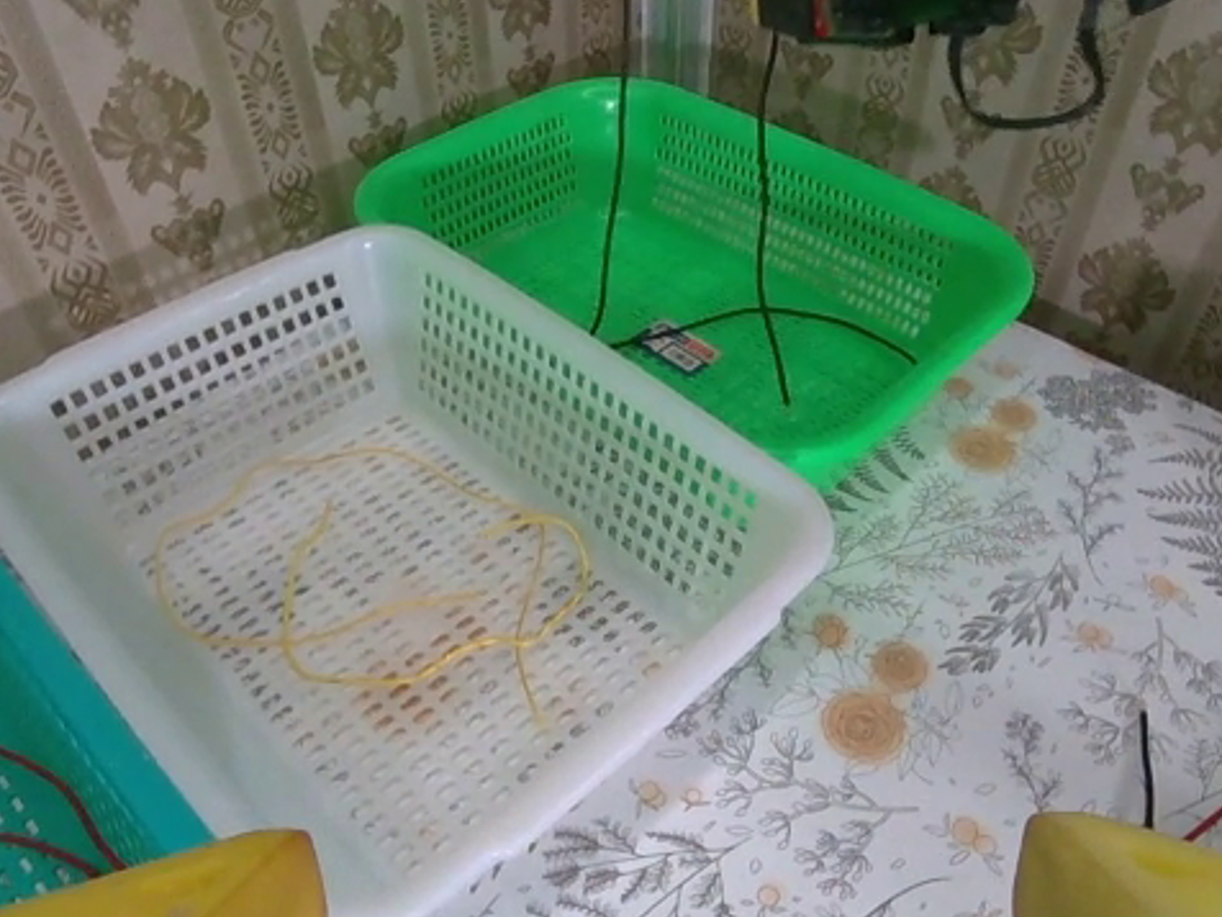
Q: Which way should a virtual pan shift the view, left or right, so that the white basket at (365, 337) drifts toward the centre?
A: left
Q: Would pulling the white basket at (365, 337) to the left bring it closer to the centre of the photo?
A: no
